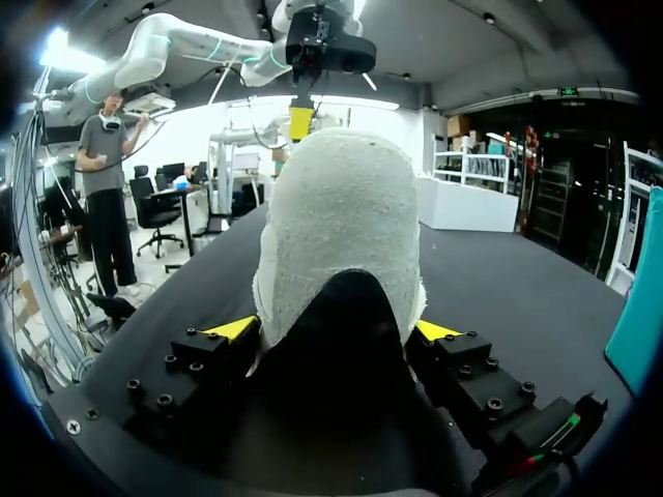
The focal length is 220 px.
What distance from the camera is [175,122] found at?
3676 mm

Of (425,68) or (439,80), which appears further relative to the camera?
(439,80)

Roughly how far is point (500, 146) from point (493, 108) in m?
1.36

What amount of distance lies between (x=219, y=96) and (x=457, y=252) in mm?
5545

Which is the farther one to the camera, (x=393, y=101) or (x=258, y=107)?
(x=393, y=101)

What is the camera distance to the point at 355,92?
13.041 ft

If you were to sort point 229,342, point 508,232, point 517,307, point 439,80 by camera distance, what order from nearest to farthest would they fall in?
point 229,342, point 517,307, point 508,232, point 439,80

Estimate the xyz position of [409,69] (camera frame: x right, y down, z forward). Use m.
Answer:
(1.639, -3.749, 3.383)

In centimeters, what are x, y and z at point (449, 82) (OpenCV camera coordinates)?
(250.9, -351.8, 328.0)

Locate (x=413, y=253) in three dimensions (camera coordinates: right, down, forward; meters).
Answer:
(0.033, 0.003, 0.085)

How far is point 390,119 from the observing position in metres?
4.33

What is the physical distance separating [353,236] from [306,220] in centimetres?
1.8

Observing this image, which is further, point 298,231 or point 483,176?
point 483,176

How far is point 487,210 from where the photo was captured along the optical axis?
424mm

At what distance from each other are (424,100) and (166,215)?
5.54m

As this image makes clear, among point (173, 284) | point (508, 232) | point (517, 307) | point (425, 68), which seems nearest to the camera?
point (517, 307)

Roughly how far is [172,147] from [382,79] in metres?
5.21

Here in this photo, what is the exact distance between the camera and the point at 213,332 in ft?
0.25

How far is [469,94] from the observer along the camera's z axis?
2885 mm

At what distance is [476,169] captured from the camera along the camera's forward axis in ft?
10.20

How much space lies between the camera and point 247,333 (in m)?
0.09

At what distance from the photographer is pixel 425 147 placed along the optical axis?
4431mm

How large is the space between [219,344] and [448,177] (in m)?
5.18
